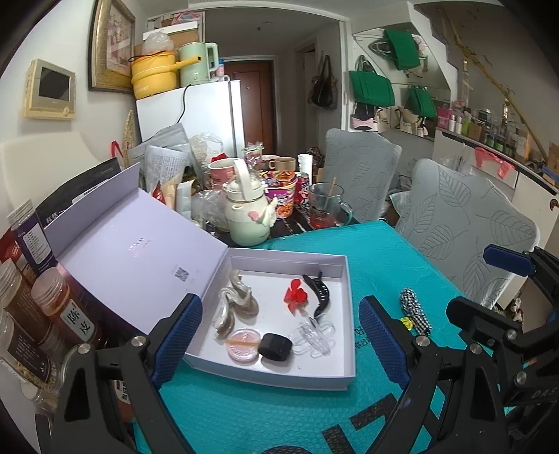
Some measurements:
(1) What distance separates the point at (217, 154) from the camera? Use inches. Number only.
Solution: 28.8
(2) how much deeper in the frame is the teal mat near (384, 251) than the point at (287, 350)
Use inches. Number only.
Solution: 7.2
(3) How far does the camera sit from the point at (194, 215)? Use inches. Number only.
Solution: 18.0
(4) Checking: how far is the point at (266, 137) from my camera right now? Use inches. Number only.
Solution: 146.7
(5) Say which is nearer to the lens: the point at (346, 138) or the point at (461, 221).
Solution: point at (461, 221)
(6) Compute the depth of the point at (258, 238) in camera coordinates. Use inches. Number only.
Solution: 19.0
